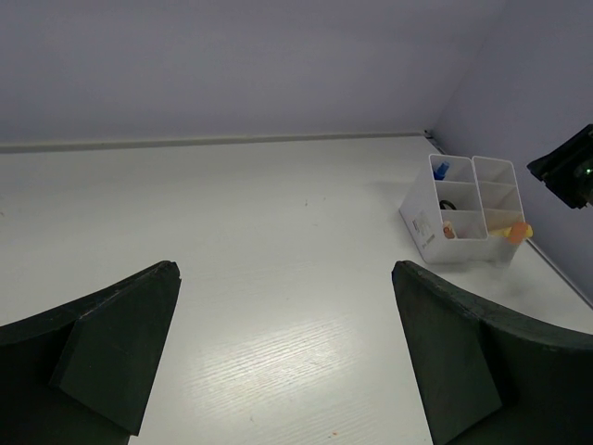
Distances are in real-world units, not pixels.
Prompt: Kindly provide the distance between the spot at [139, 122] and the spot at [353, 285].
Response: 49.1 cm

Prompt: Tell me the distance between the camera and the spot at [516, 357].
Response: 6.7 cm

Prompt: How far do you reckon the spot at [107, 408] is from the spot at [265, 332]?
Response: 39.9 cm

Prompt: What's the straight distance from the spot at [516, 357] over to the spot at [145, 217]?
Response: 56.8 cm

